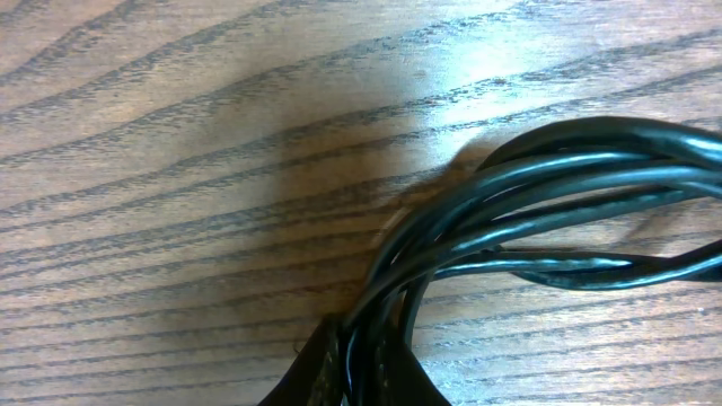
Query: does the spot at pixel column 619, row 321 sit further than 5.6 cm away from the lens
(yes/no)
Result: yes
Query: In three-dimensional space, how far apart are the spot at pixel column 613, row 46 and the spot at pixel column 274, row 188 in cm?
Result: about 8.8 cm
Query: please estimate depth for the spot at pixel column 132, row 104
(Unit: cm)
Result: about 9.1 cm
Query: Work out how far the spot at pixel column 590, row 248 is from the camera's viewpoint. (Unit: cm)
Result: about 9.2 cm
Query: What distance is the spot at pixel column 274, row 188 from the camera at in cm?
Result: about 9.2 cm
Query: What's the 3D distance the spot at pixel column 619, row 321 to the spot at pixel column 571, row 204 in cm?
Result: about 3.8 cm
